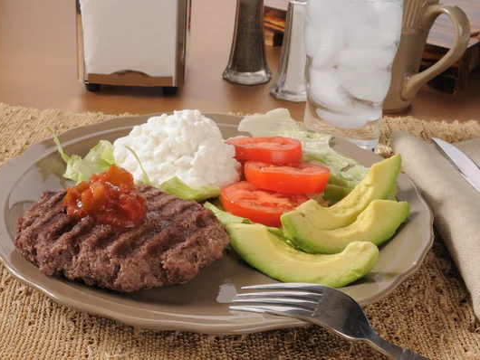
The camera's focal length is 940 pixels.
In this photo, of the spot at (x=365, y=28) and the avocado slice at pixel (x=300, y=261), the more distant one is the spot at (x=365, y=28).
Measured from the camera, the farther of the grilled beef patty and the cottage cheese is the cottage cheese.
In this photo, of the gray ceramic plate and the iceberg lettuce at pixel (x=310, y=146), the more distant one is the iceberg lettuce.
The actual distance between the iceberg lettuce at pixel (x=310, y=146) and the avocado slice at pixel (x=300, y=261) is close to 17 centimeters.
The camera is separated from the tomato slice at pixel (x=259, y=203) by 59 centimeters.
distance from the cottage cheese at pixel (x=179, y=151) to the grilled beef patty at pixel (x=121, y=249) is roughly 13 centimeters
